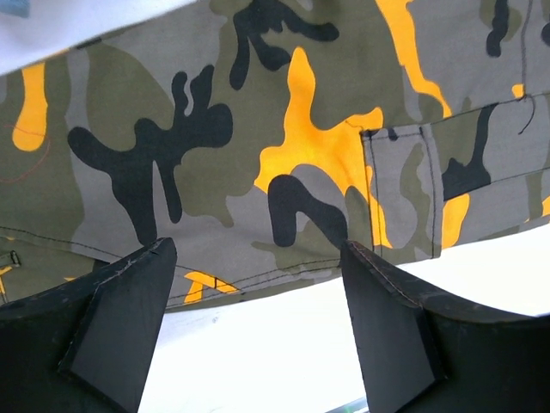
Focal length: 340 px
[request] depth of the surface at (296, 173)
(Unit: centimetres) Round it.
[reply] It's about 26 cm away.
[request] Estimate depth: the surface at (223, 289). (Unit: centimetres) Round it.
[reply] Maybe 27 cm.
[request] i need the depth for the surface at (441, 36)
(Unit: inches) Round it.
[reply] I'd say 11 in.
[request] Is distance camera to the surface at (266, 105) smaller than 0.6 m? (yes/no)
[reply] yes
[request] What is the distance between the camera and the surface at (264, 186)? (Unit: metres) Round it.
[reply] I'd say 0.25 m.
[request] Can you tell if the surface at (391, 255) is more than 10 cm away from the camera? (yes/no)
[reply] yes
